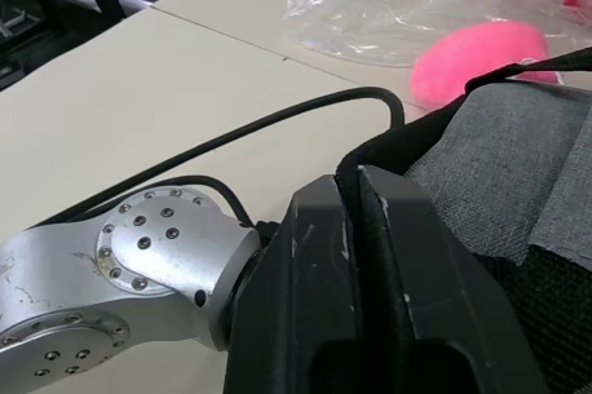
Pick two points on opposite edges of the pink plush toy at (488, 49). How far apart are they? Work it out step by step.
Real size ≈ 9.6 cm
Endpoints: (411, 86), (535, 28)
Apparent size = sqrt((535 - 411)^2 + (86 - 28)^2) = 137 px
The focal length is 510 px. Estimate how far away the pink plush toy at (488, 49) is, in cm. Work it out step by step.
Distance = focal length * real size / apparent size = 510 * 9.6 / 137 = 35.7 cm
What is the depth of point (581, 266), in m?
0.090
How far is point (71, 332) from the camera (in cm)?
20.0
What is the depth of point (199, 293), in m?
0.200
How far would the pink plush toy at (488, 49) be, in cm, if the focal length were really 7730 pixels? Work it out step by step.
Distance = focal length * real size / apparent size = 7730 * 9.6 / 137 = 541.7 cm
